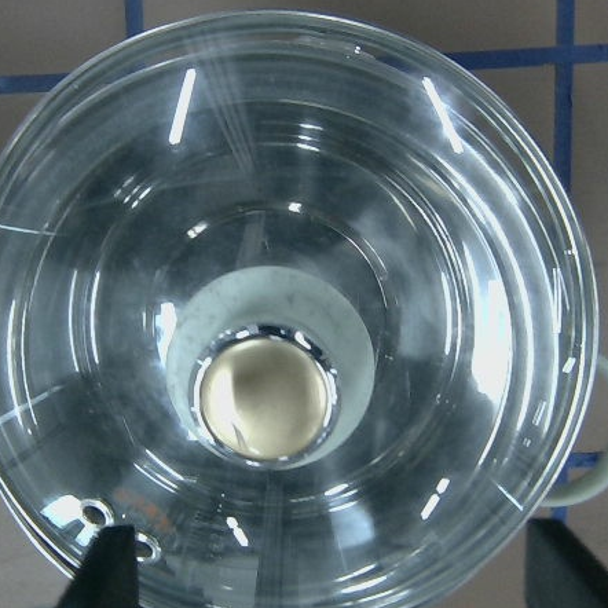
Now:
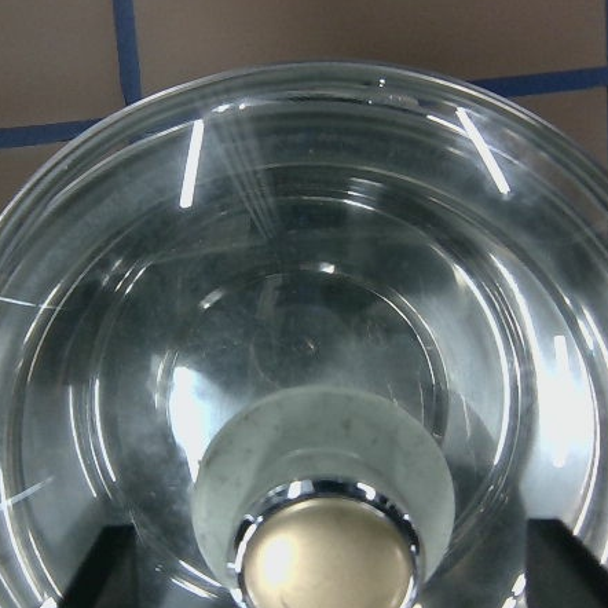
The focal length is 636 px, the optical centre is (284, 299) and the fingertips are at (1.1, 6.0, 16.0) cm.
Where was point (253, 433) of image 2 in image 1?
[216, 302]
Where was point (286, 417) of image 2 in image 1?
[243, 290]
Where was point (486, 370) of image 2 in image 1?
[431, 304]
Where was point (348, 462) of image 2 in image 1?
[287, 319]
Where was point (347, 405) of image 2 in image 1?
[291, 282]
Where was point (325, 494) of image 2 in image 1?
[267, 336]
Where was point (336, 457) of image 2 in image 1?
[278, 314]
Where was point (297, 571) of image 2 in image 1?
[241, 395]
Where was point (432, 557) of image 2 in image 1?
[353, 408]
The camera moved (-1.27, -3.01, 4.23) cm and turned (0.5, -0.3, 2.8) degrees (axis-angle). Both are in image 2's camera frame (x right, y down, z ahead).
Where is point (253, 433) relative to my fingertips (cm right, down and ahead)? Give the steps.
Same point in image 1: (216, 302)
Lens distortion: small
With the camera's turn undone = (216, 302) rotated by (-0.5, 0.3, -2.8) degrees = (220, 311)
Shift in y = 311 - 433 = -122 px
Pixels from centre = 311 - 299 = 12 px
Depth = (focal length × move down - pixels from centre × move ahead) / shift = (636 × (-3.01) - 12 × 4.23) / (-122) = (-1914.36 - 50.76) / (-122) = -1965.12 / (-122) = 16.1 cm
Right of the camera = (x - centre x) × depth / focal length = (253 - 284) × 16.1 / 636 = -0.8 cm
Down from the camera = (y - centre y) × depth / focal length = (433 - 299) × 16.1 / 636 = 3.4 cm
From the fingertips = (right, down, depth) - fingertips = (-0.8, 3.4, 16.1) - (1.1, 6.0, 16.0) = (-1.9, -2.6, 0.1) cm
Between the fingers? no
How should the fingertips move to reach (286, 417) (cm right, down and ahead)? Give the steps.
Same point in image 1: (243, 290)
Lens distortion: small
With the camera's turn undone = (243, 290) rotated by (-0.5, 0.3, -2.8) degrees = (246, 297)
Shift in y = 297 - 417 = -120 px
Pixels from centre = 297 - 299 = -2 px
Depth = (focal length × move down - pixels from centre × move ahead) / shift = (636 × (-3.01) - (-2) × 4.23) / (-120) = (-1914.36 - (-8.46)) / (-120) = -1905.9 / (-120) = 15.9 cm
Right of the camera = (x - centre x) × depth / focal length = (286 - 284) × 15.9 / 636 = 0.1 cm
Down from the camera = (y - centre y) × depth / focal length = (417 - 299) × 15.9 / 636 = 3.0 cm
From the fingertips = (right, down, depth) - fingertips = (0.1, 3.0, 15.9) - (1.1, 6.0, 16.0) = (-1.0, -3.0, -0.1) cm
Between the fingers? no
